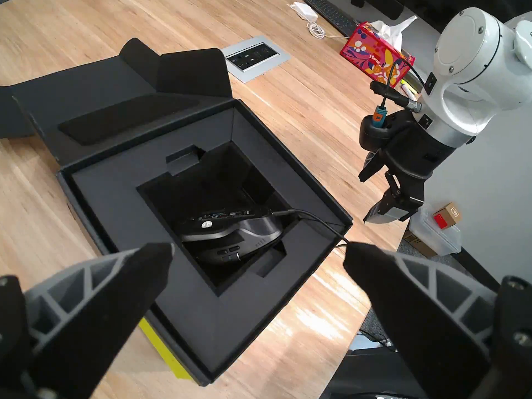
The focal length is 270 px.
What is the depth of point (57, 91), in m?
0.417
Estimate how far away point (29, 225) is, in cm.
30.5
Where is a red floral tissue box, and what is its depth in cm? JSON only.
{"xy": [365, 50], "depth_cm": 88.1}
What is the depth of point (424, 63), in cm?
117.6
